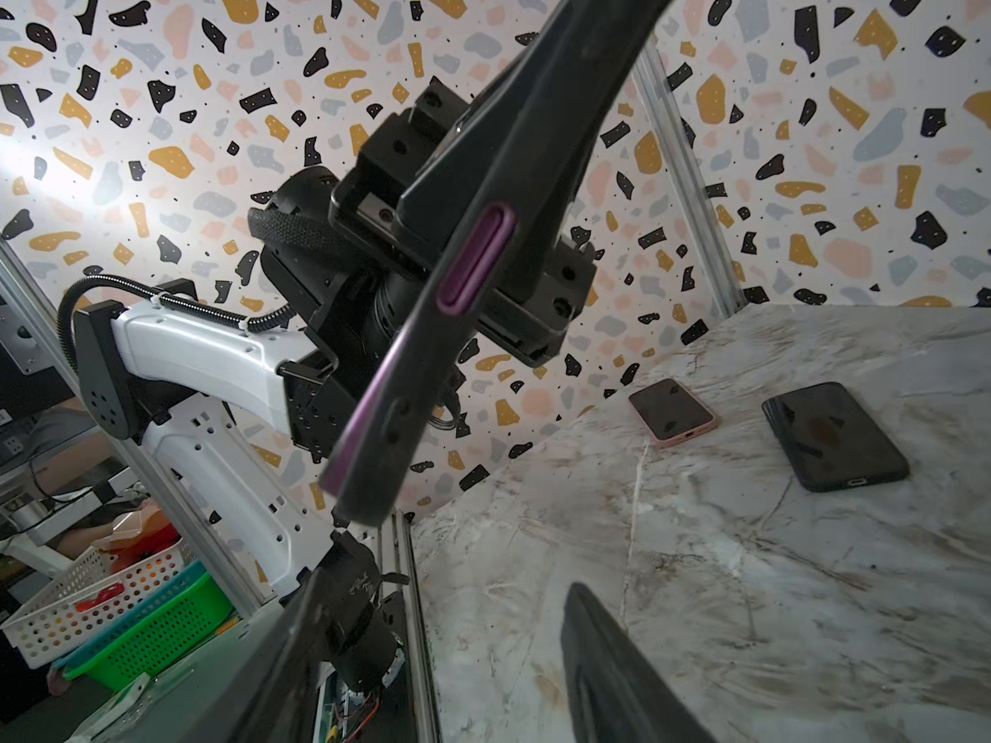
the cased phone located at [438, 290] offset from the gripper tips along pointing direction (cm) ... 0.8
Cam-frame fingertip up/down to face the cased phone located at [438, 290] ... up
